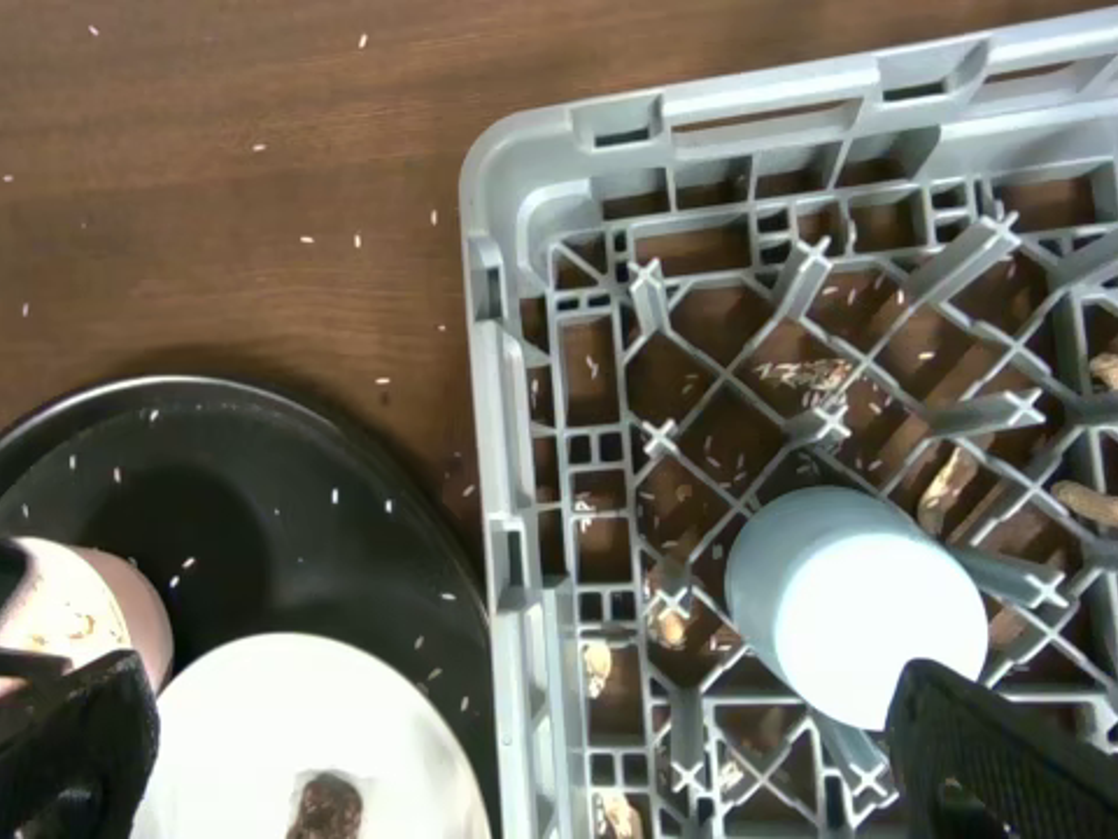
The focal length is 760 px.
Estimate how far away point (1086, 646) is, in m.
0.28
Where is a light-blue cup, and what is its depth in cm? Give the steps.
Location: (855, 602)
Endpoints: (786, 684), (921, 532)
Span in the image = sqrt((921 - 786)^2 + (684 - 532)^2) = 203 px
Real span ≈ 5.7 cm
Depth = focal length * real span / span in the image = 760 * 5.7 / 203 = 21.3 cm
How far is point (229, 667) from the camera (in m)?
0.36
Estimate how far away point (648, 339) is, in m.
0.33
